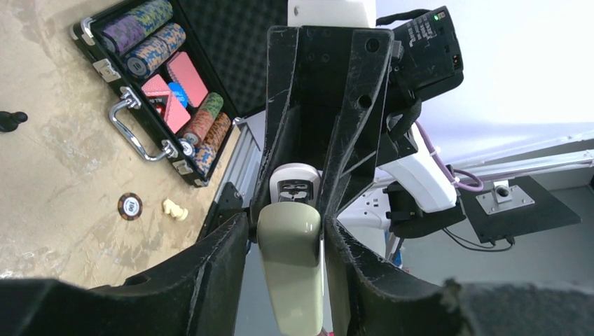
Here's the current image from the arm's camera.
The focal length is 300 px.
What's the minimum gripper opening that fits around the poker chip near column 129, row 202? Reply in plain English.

It measures about 32 millimeters.

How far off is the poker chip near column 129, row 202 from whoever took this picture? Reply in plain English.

The poker chip near column 129, row 202 sits about 424 millimeters away.

